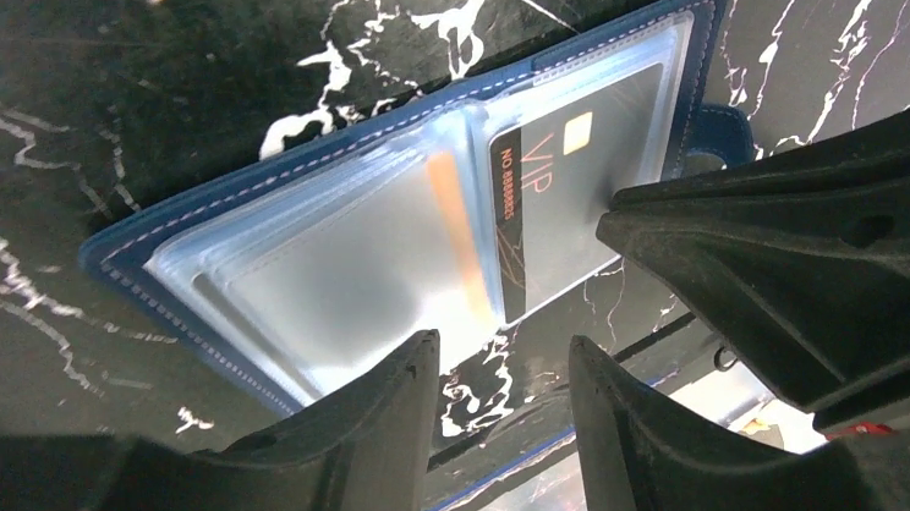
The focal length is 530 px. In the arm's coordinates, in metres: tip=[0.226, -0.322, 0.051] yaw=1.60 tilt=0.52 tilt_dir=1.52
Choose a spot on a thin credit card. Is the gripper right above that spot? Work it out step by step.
Thin credit card: at (566, 159)
Going straight down, the gripper lands at: (465, 286)
Gap right in the image: about 0.035 m
Gap up in the image: about 0.033 m
Image right, in the arm's axes = (cos(yaw), sin(yaw)) = (cos(1.60), sin(1.60)) = (-0.029, 1.000)
Image up, in the arm's axes = (-sin(yaw), cos(yaw)) = (-1.000, -0.029)
Move = gap right * image right + gap up * image up = 0.035 * (-0.029, 1.000) + 0.033 * (-1.000, -0.029) = (-0.034, 0.034) m
Goal = tip + move = (0.226, -0.322) + (-0.034, 0.034) = (0.192, -0.288) m
Distance to move = sqrt((-0.034)^2 + 0.034^2) = 0.048 m
Lined up (within 0.02 m)? 0.048 >= 0.02, so no
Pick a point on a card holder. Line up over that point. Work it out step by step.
Card holder: at (412, 226)
Going straight down, the gripper lands at: (465, 286)
Gap right in the image: about -0.012 m
Gap up in the image: about 0.031 m
Image right, in the arm's axes = (cos(yaw), sin(yaw)) = (cos(1.60), sin(1.60)) = (-0.029, 1.000)
Image up, in the arm's axes = (-sin(yaw), cos(yaw)) = (-1.000, -0.029)
Move = gap right * image right + gap up * image up = -0.012 * (-0.029, 1.000) + 0.031 * (-1.000, -0.029) = (-0.031, -0.013) m
Goal = tip + move = (0.226, -0.322) + (-0.031, -0.013) = (0.195, -0.335) m
Distance to move = sqrt((-0.031)^2 + (-0.013)^2) = 0.034 m
Lined up to begin with (within 0.02 m)? 0.034 >= 0.02, so no
